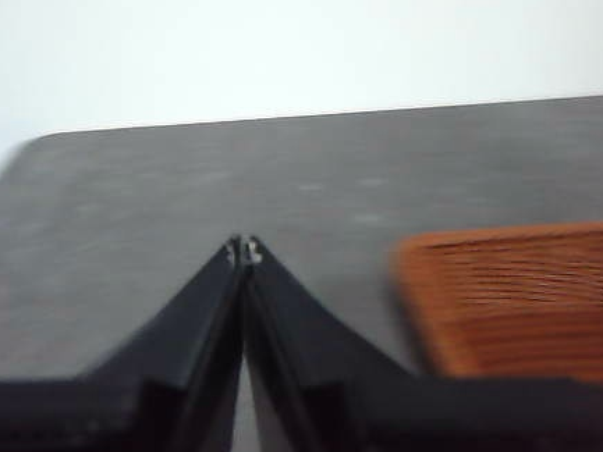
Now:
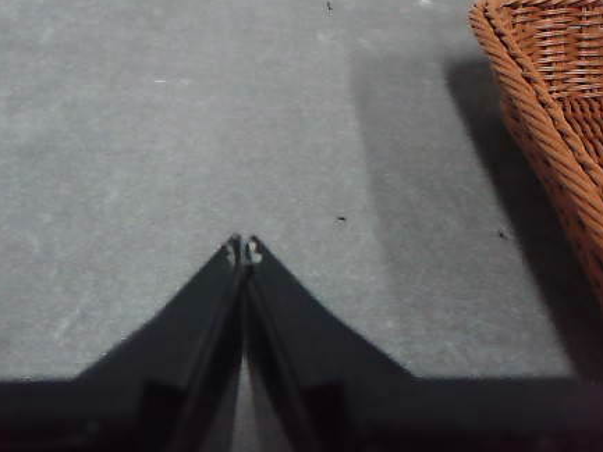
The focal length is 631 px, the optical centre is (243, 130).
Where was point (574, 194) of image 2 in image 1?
hidden
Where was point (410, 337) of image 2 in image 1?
out of view
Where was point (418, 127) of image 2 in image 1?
hidden
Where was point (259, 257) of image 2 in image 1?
on the gripper
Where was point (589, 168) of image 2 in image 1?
hidden
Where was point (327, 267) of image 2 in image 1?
out of view
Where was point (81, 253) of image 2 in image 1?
out of view
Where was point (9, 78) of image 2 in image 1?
[20, 335]
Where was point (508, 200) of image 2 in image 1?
hidden
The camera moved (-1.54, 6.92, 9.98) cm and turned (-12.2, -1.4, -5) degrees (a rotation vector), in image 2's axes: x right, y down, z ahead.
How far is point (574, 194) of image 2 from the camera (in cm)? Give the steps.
In image 1: hidden, so can't triangulate
Depth ≈ 23.1 cm
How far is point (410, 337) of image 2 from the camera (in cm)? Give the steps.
In image 1: out of view, so can't triangulate
Depth ≈ 24.7 cm
